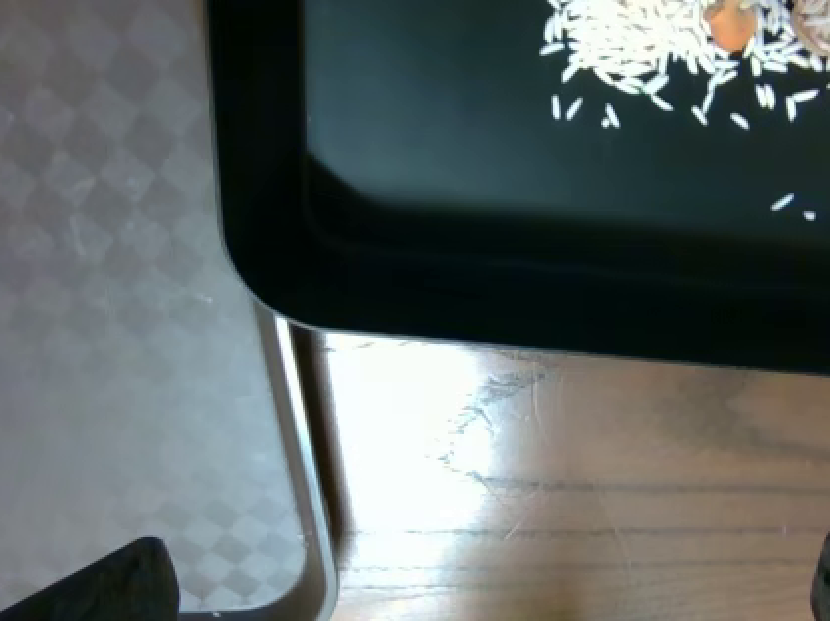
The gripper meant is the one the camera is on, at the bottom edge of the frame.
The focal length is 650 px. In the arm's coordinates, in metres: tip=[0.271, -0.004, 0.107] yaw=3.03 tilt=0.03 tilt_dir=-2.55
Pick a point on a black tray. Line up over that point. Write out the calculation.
Black tray: at (440, 215)
Where the gripper would land: (476, 313)
Error right in the image ≈ -0.011 m
Error up in the image ≈ 0.031 m
Image right, in the arm's axes = (cos(yaw), sin(yaw)) = (cos(3.03), sin(3.03)) = (-0.994, 0.111)
Image up, in the arm's axes = (-sin(yaw), cos(yaw)) = (-0.111, -0.994)
Move = error right × image right + error up × image up = -0.011 × (-0.994, 0.111) + 0.031 × (-0.111, -0.994) = (0.007, -0.032) m
Target = tip + move = (0.271, -0.004) + (0.007, -0.032) = (0.278, -0.036) m
Length of the move = √(0.007² + (-0.032)²) = 0.033 m
Lined up before the move (within 0.02 m)? 0.033 ≥ 0.02, so no
